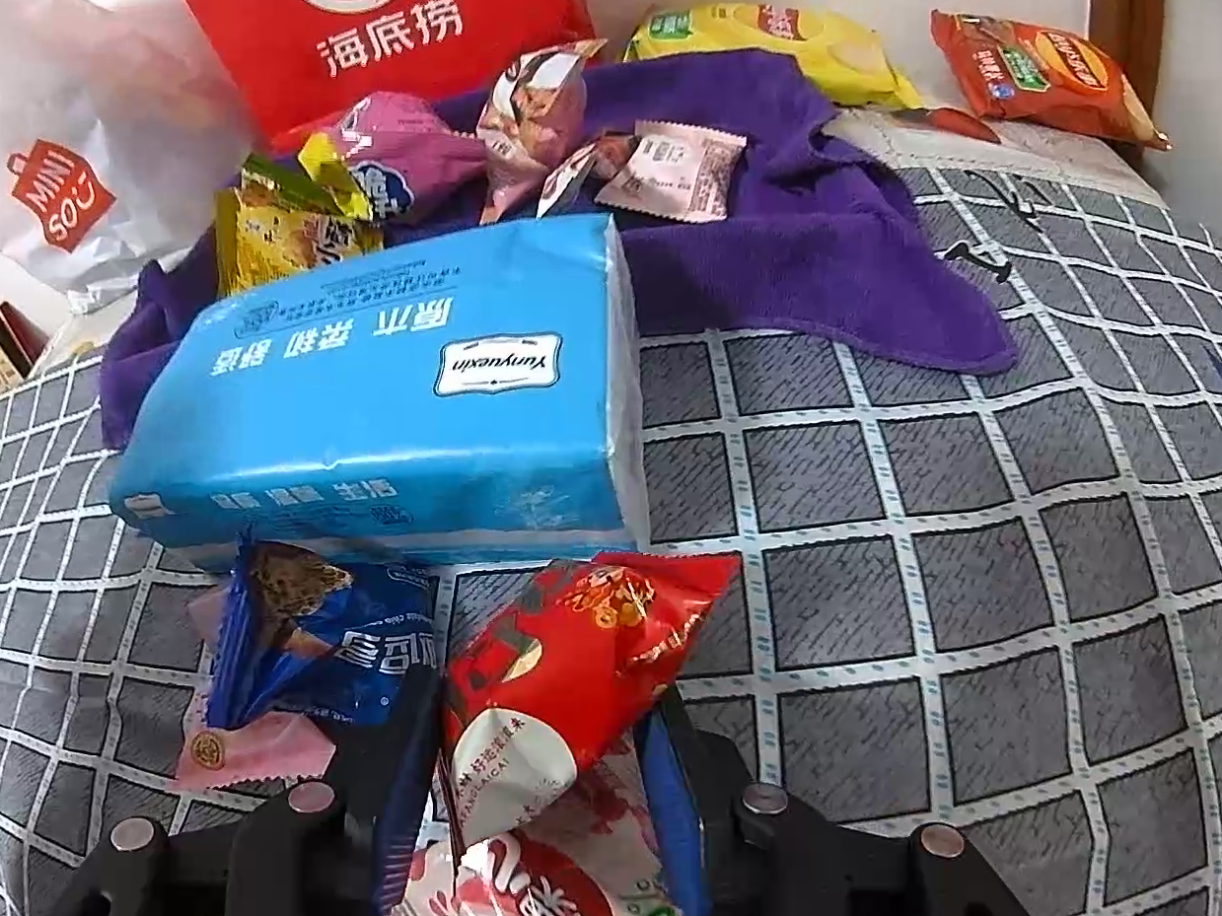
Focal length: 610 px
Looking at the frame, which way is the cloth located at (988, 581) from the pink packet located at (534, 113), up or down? down
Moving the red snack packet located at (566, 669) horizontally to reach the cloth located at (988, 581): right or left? right
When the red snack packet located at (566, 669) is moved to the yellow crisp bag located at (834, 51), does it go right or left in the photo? right
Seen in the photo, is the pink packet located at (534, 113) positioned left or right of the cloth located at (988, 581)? left
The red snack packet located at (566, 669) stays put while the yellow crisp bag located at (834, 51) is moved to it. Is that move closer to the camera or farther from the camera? closer
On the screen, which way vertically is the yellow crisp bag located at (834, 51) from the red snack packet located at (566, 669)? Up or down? up
